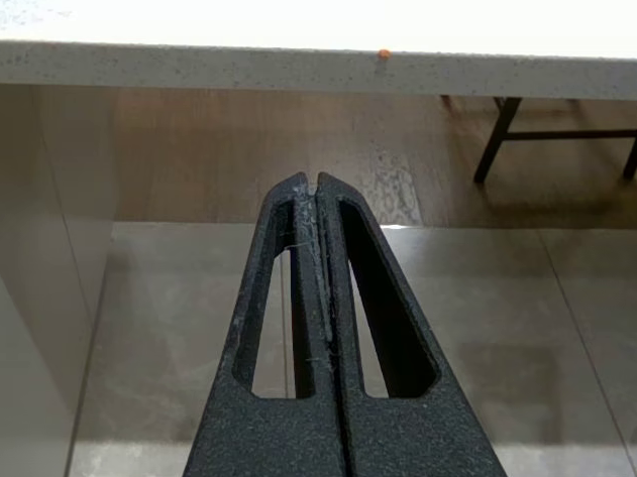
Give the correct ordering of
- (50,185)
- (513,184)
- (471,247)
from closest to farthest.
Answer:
(50,185) → (471,247) → (513,184)

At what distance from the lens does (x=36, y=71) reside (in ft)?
1.521

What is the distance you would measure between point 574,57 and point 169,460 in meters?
0.938

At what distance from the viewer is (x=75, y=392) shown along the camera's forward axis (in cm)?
104.7

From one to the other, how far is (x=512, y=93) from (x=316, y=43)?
0.158m

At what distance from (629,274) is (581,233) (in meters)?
0.144

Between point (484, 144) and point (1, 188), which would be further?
point (484, 144)

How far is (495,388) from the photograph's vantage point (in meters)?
1.312

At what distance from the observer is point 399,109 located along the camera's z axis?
6.255 ft

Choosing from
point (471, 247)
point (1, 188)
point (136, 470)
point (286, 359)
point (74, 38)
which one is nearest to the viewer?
point (74, 38)

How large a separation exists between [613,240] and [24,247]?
137.1 cm

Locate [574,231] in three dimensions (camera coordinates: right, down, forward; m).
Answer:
(0.613, -0.016, 1.638)

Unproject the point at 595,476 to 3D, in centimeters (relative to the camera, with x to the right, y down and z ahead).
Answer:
(48.9, 42.6, 121.3)

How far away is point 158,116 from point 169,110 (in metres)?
0.037

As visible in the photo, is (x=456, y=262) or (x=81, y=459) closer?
(x=81, y=459)

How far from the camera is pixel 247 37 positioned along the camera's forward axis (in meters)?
0.474

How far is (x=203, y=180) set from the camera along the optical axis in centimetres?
162.8

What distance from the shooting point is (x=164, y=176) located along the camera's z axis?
1625mm

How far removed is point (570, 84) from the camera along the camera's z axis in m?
0.514

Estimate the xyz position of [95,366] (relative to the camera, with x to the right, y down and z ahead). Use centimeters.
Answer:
(-43.5, 25.1, 124.0)

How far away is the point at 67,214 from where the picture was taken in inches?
37.73

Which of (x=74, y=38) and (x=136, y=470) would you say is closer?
(x=74, y=38)

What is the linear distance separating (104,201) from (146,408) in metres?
0.405
